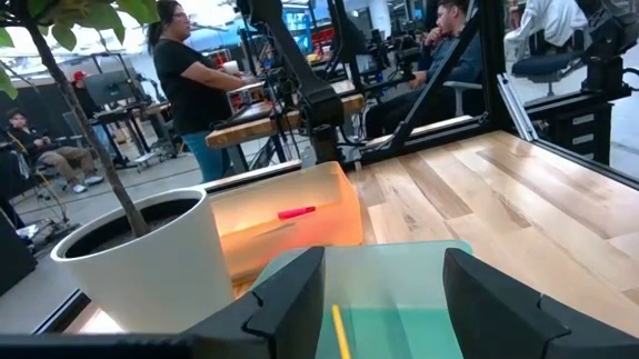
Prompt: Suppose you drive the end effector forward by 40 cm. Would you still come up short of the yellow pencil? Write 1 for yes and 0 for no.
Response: 0

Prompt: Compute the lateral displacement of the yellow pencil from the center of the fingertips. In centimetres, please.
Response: Around 3.1 cm to the left.

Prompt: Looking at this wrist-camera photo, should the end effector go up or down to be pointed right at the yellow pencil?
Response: Head down to aim at the yellow pencil.

